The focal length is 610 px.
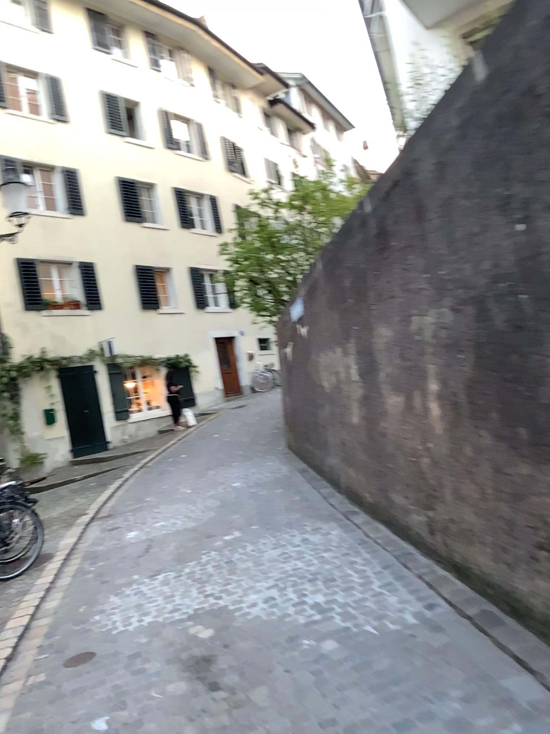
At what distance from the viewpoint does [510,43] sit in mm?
2596

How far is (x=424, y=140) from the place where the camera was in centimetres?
362

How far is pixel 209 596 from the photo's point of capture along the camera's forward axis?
4.08 m

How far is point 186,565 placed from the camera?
4895mm

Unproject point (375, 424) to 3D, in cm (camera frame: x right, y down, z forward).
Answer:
(81, 52, 486)

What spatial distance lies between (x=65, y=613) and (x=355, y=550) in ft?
6.97

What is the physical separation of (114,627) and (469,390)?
8.66ft

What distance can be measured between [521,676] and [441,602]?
2.62 ft

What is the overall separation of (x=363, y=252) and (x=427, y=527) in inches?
87.3

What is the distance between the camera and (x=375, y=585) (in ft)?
12.3

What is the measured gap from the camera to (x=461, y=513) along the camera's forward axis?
344 cm

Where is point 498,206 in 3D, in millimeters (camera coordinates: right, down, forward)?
(1031, -699, 2795)

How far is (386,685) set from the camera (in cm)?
263

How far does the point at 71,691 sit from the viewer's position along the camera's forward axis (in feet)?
10.3

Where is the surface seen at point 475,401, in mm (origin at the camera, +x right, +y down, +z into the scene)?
(1056, 222, 3189)

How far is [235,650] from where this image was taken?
3.23m

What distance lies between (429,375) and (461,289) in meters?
0.69

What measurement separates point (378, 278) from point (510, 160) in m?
1.96
